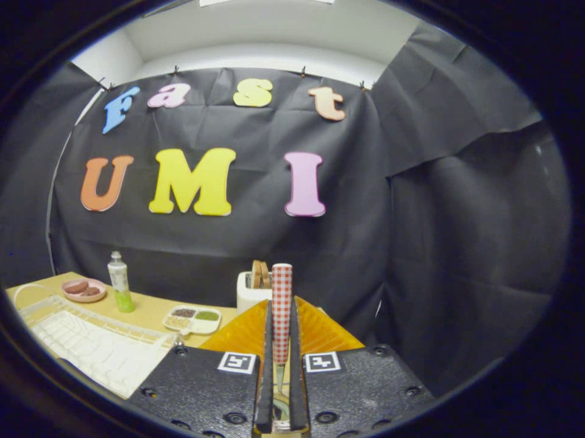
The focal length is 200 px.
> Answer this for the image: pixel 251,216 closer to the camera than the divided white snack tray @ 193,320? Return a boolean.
False
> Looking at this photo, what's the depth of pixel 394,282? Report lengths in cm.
Roughly 77.2 cm.
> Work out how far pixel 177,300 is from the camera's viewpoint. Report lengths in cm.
It's about 63.7 cm away.
